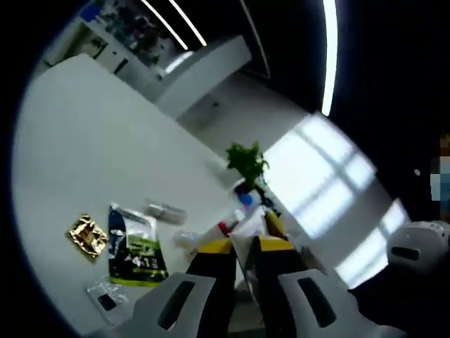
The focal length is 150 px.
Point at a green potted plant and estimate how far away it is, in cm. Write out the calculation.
Position in the image: (247, 161)
Endpoints: (241, 144), (255, 188)
Apparent span = sqrt((255 - 241)^2 + (188 - 144)^2) = 46 px
Physical span ≈ 35.5 cm
Distance = focal length * physical span / apparent span = 150 * 35.5 / 46 = 115.8 cm
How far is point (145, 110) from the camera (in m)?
0.67
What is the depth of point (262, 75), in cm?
286.7
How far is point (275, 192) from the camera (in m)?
2.31
